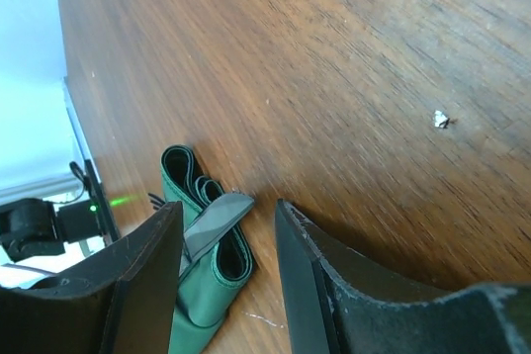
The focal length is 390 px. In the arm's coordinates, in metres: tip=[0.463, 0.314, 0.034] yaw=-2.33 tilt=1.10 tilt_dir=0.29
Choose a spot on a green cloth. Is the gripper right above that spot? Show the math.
Green cloth: at (210, 285)
Spot straight below the gripper: (270, 194)
Error right in the image ≈ -0.031 m
Error up in the image ≈ -0.066 m
Image right, in the arm's axes = (cos(yaw), sin(yaw)) = (cos(-2.33), sin(-2.33)) = (-0.688, -0.725)
Image up, in the arm's axes = (-sin(yaw), cos(yaw)) = (0.725, -0.688)
Move = error right × image right + error up × image up = -0.031 × (-0.688, -0.725) + (-0.066) × (0.725, -0.688) = (-0.027, 0.068) m
Goal = tip + move = (0.463, 0.314) + (-0.027, 0.068) = (0.436, 0.382) m
Distance to move = √((-0.027)² + 0.068²) = 0.073 m
Lined up (within 0.02 m)? 0.073 ≥ 0.02, so no
